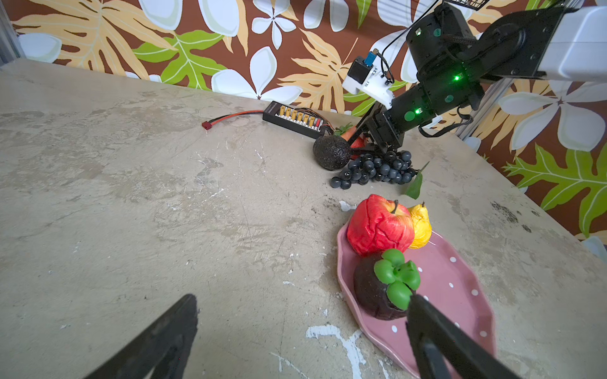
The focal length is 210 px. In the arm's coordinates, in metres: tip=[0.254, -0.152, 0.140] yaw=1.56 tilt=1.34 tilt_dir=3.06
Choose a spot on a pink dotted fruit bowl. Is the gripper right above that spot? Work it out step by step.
Pink dotted fruit bowl: pixel (450, 287)
Where the gripper would land: (260, 374)
Gap right in the picture ≈ 0.232 m
Gap up in the picture ≈ 0.090 m
Picture right, in the arm's axes = (cos(yaw), sin(yaw)) = (cos(1.56), sin(1.56)) = (0.011, 1.000)
Picture up, in the arm's axes = (-sin(yaw), cos(yaw)) = (-1.000, 0.011)
Move = gap right × picture right + gap up × picture up = 0.232 × (0.011, 1.000) + 0.090 × (-1.000, 0.011) = (-0.087, 0.233) m
New position = tip + move = (0.254, -0.152) + (-0.087, 0.233) = (0.167, 0.081) m
Distance to move = √((-0.087)² + 0.233²) = 0.249 m
Lined up (within 0.02 m)? 0.249 ≥ 0.02, so no
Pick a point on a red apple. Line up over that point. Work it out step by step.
Red apple: pixel (380, 229)
Where the gripper would land: (260, 374)
Gap right in the picture ≈ 0.105 m
Gap up in the picture ≈ 0.107 m
Picture right, in the arm's axes = (cos(yaw), sin(yaw)) = (cos(1.56), sin(1.56)) = (0.011, 1.000)
Picture up, in the arm's axes = (-sin(yaw), cos(yaw)) = (-1.000, 0.011)
Move = gap right × picture right + gap up × picture up = 0.105 × (0.011, 1.000) + 0.107 × (-1.000, 0.011) = (-0.106, 0.106) m
New position = tip + move = (0.254, -0.152) + (-0.106, 0.106) = (0.148, -0.046) m
Distance to move = √((-0.106)² + 0.106²) = 0.150 m
Already lined up (within 0.02 m)? 0.150 ≥ 0.02, so no
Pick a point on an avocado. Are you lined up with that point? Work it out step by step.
Avocado: pixel (332, 150)
Where the gripper would land: (260, 374)
Gap right in the picture ≈ 0.074 m
Gap up in the picture ≈ 0.270 m
Picture right, in the arm's axes = (cos(yaw), sin(yaw)) = (cos(1.56), sin(1.56)) = (0.011, 1.000)
Picture up, in the arm's axes = (-sin(yaw), cos(yaw)) = (-1.000, 0.011)
Move = gap right × picture right + gap up × picture up = 0.074 × (0.011, 1.000) + 0.270 × (-1.000, 0.011) = (-0.269, 0.077) m
New position = tip + move = (0.254, -0.152) + (-0.269, 0.077) = (-0.015, -0.075) m
Distance to move = √((-0.269)² + 0.077²) = 0.280 m
Lined up (within 0.02 m)? 0.280 ≥ 0.02, so no
